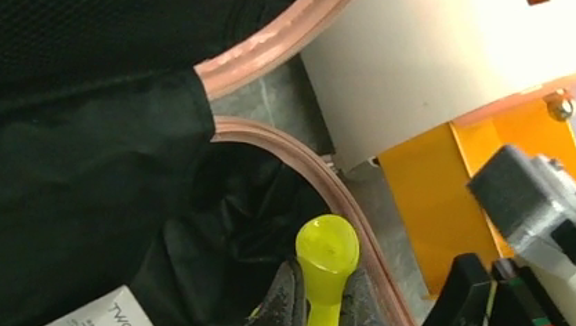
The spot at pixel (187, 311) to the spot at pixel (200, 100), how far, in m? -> approx. 0.145 m
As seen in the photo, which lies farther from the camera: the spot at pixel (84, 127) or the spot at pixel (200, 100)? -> the spot at pixel (200, 100)
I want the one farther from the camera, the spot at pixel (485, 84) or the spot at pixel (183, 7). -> the spot at pixel (485, 84)
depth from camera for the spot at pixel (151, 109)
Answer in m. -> approx. 0.324 m
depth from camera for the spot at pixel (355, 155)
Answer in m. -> approx. 0.476 m
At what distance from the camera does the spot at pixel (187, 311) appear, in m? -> approx. 0.399 m
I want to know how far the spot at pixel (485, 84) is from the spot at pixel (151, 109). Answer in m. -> approx. 0.215 m
